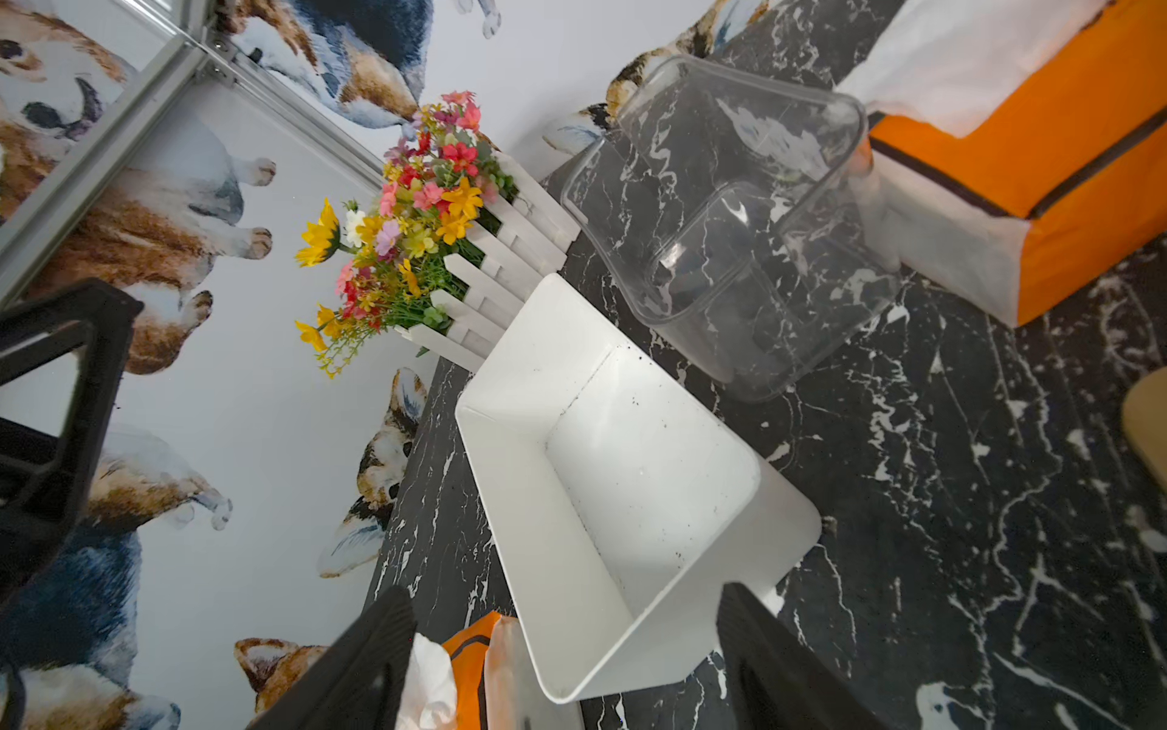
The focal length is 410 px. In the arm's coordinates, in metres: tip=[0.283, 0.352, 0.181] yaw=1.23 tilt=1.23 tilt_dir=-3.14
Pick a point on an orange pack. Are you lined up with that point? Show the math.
Orange pack: pixel (1023, 204)
Spot straight below the gripper: (812, 650)
Offset right in the image ~ 0.135 m
Offset up in the image ~ 0.124 m
Image right, in the arm's axes = (cos(yaw), sin(yaw)) = (cos(1.23), sin(1.23)) = (0.334, 0.942)
Image up, in the arm's axes = (-sin(yaw), cos(yaw)) = (-0.942, 0.334)
Move = offset right * image right + offset up * image up = 0.135 * (0.334, 0.942) + 0.124 * (-0.942, 0.334) = (-0.072, 0.169) m
New position = tip + move = (0.283, 0.352) + (-0.072, 0.169) = (0.211, 0.521) m
Distance to move = sqrt((-0.072)**2 + 0.169**2) = 0.184 m
Lined up (within 0.02 m)? 0.184 >= 0.02, so no
